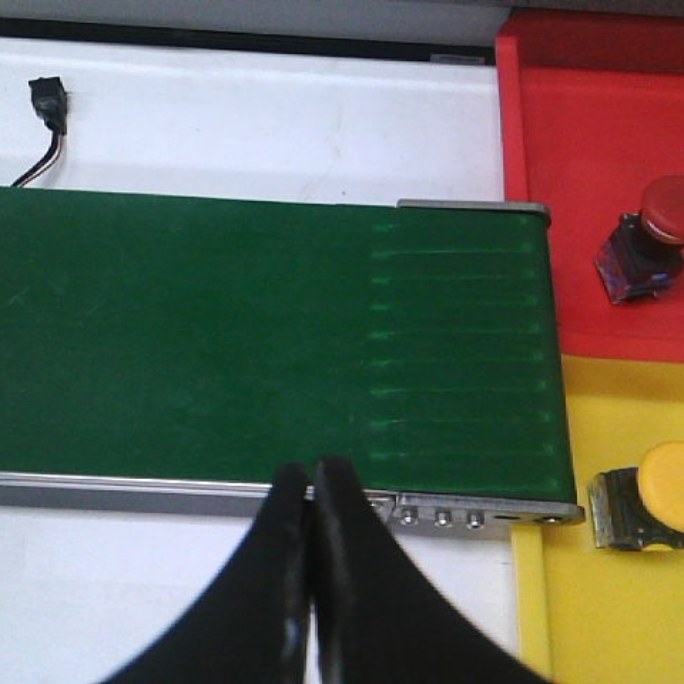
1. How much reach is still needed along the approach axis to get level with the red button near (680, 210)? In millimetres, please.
256
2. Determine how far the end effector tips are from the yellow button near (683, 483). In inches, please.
9.3
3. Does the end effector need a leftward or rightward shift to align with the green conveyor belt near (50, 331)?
left
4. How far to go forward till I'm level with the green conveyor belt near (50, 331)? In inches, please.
8.3
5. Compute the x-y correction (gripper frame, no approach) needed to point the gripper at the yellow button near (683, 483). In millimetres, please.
right 151, then down 94
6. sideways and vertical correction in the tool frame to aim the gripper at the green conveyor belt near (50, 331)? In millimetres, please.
left 126, then down 48
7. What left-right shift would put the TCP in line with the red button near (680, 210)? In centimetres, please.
right 18.1
